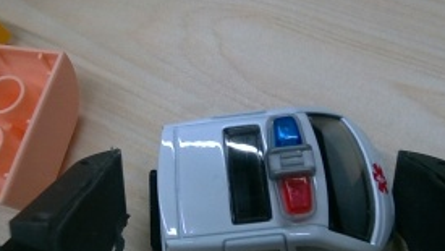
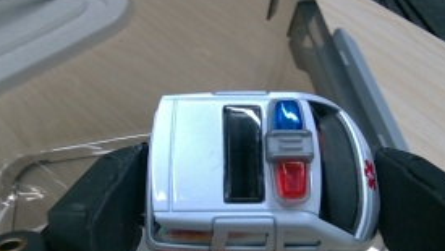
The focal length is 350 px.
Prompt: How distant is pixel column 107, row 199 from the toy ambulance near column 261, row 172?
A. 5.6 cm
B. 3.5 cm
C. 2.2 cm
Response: B. 3.5 cm

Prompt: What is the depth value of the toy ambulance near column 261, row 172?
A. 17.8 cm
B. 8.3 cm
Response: B. 8.3 cm

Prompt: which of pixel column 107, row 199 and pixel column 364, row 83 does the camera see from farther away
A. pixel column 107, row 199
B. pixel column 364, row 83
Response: B. pixel column 364, row 83

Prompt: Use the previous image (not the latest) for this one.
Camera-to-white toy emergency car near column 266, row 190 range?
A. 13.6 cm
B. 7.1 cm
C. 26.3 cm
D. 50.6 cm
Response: B. 7.1 cm

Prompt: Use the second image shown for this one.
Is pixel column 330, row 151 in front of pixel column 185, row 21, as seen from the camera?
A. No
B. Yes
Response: B. Yes

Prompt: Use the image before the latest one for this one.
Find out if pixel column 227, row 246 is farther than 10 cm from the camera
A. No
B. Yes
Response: A. No

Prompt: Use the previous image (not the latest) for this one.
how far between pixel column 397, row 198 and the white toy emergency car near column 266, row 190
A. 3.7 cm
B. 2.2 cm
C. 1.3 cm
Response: A. 3.7 cm

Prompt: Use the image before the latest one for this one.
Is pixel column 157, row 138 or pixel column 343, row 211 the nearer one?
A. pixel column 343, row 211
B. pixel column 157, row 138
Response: A. pixel column 343, row 211

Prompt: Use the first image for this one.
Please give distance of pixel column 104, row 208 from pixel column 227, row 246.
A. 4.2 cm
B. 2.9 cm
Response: B. 2.9 cm

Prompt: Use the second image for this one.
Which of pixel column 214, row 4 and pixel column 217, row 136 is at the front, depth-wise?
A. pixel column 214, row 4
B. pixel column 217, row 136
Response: B. pixel column 217, row 136

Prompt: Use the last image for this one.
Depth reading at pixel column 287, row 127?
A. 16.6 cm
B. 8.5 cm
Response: B. 8.5 cm

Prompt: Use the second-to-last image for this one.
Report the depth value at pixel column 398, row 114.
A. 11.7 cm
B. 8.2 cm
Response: A. 11.7 cm

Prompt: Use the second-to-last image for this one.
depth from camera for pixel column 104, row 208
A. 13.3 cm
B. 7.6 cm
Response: B. 7.6 cm

